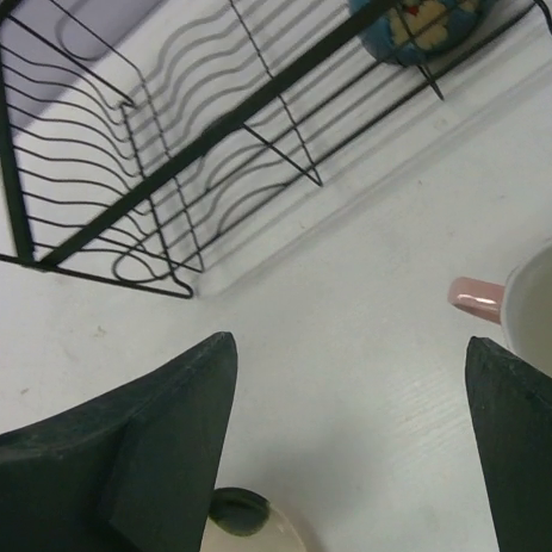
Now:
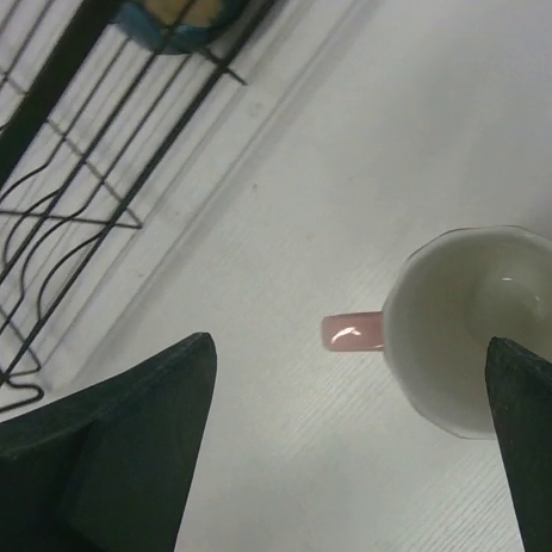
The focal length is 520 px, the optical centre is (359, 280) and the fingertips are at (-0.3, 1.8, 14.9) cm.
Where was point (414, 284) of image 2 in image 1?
[530, 280]
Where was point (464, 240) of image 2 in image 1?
out of view
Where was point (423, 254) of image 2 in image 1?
[546, 247]
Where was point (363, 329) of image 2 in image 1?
[486, 302]
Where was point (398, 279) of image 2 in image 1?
[518, 268]
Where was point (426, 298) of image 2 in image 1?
[536, 304]
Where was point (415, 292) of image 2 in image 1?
[529, 291]
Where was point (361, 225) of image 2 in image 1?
[498, 236]
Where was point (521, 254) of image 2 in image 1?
out of view
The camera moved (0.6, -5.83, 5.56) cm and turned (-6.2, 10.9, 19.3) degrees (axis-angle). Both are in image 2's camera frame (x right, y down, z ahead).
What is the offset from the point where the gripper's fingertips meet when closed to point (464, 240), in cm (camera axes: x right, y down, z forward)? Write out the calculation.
In image 1: out of view, so can't triangulate
Estimated depth: about 20.2 cm
Right of the camera = (x - centre x) * depth / focal length = (464 - 359) * 20.2 / 520 = 4.1 cm
Down from the camera = (y - centre y) * depth / focal length = (240 - 280) * 20.2 / 520 = -1.6 cm
From the fingertips = (right, down, depth) - fingertips = (4.1, -1.6, 20.2) - (-0.3, 1.8, 14.9) = (4.4, -3.4, 5.3) cm
Between the fingers? no
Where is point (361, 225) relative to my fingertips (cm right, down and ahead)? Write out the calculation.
In image 1: (498, 236)
Lens distortion: small
Corrected for the turn = (498, 236) rotated by (6.2, -10.9, -19.3) degrees = (368, 155)
Shift in y = 155 - 225 = -70 px
Pixels from centre = 155 - 280 = -125 px
Depth = (focal length * move down - pixels from centre * move ahead) / shift = (520 * (-5.83) - (-125) * 5.56) / (-70) = (-3031.6 - (-695)) / (-70) = -2336.6 / (-70) = 33.4 cm
Right of the camera = (x - centre x) * depth / focal length = (361 - 359) * 33.4 / 520 = 0.1 cm
Down from the camera = (y - centre y) * depth / focal length = (225 - 280) * 33.4 / 520 = -3.5 cm
From the fingertips = (right, down, depth) - fingertips = (0.1, -3.5, 33.4) - (-0.3, 1.8, 14.9) = (0.4, -5.3, 18.5) cm
Between the fingers? no
